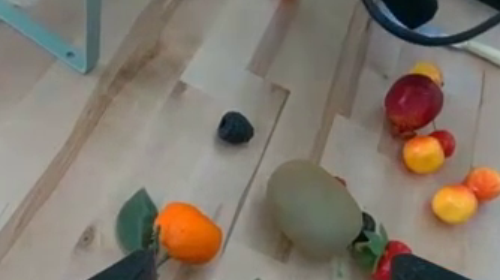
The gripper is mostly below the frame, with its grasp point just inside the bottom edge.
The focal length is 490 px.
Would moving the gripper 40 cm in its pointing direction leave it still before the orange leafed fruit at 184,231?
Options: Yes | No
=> No
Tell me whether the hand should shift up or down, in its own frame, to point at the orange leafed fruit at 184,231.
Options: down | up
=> down
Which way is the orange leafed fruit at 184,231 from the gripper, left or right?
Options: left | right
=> left
